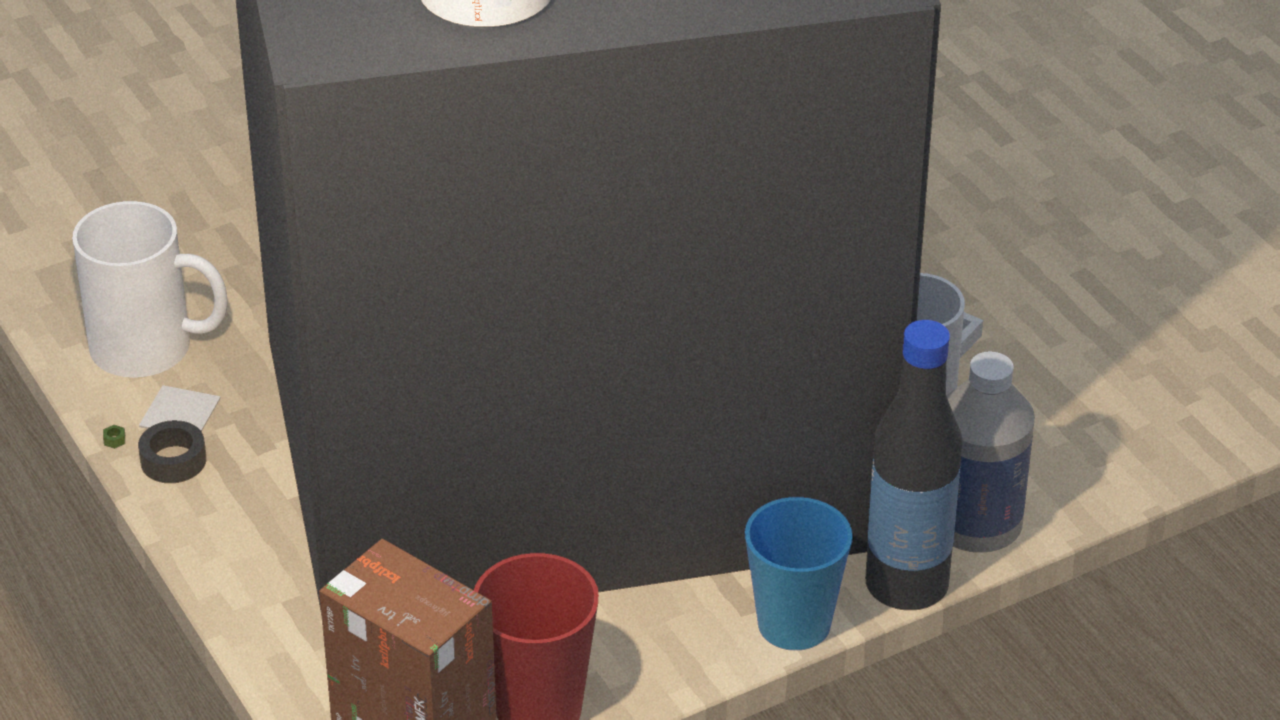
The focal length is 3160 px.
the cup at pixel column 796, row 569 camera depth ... 2.14 metres.
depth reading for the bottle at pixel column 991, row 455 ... 2.22 metres.
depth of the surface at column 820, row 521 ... 2.19 metres.
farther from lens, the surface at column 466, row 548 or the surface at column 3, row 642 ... The surface at column 3, row 642.
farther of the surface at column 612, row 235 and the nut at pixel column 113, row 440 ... The nut at pixel column 113, row 440.
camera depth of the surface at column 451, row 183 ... 1.98 metres.
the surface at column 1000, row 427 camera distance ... 2.21 metres.
